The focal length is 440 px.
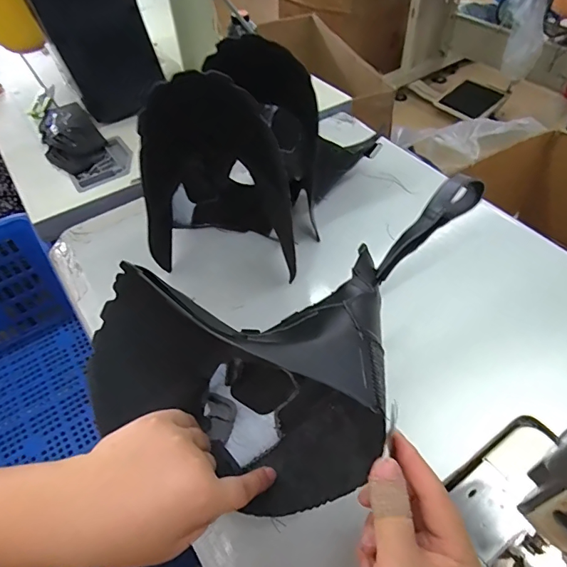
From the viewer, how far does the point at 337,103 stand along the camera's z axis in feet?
2.464

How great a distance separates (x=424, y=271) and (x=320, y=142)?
0.202 meters

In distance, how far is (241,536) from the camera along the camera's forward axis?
35.4 centimetres

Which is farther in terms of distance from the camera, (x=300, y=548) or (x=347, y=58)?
(x=347, y=58)

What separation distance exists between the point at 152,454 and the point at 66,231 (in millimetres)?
417

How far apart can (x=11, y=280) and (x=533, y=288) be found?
94.4cm

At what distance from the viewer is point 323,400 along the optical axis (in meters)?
0.372

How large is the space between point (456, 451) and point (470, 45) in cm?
249.6

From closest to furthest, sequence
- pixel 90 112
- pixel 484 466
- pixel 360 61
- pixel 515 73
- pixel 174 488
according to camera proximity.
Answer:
pixel 174 488 → pixel 484 466 → pixel 90 112 → pixel 360 61 → pixel 515 73

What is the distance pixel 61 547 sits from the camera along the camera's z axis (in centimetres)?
24.6

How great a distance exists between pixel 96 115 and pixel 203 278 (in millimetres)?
397

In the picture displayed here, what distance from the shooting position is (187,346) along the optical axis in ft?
1.204

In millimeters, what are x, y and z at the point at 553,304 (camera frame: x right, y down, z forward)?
(291, 23, 477)

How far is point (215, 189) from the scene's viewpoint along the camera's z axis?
0.595 meters

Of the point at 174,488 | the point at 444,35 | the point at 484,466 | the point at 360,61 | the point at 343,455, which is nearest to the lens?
the point at 174,488

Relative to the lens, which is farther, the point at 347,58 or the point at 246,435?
the point at 347,58

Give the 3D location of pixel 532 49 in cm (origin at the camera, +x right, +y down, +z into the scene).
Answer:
(88.8, -83.4, 157.9)

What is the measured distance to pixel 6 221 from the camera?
0.826 meters

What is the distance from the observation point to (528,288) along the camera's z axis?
0.492m

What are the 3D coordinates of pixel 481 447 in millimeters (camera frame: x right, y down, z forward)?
(175, 144, 390)

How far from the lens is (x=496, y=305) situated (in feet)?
1.618

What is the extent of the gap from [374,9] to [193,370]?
2.239m

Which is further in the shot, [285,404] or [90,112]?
[90,112]
